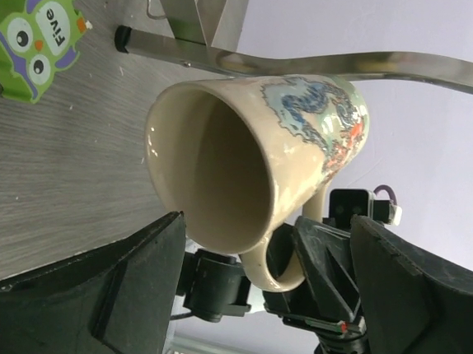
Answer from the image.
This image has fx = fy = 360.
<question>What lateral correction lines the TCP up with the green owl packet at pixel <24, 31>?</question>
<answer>Estimate: 13.1 centimeters left.</answer>
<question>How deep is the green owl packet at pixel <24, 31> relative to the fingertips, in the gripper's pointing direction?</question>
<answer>About 10.1 centimeters along the axis.</answer>
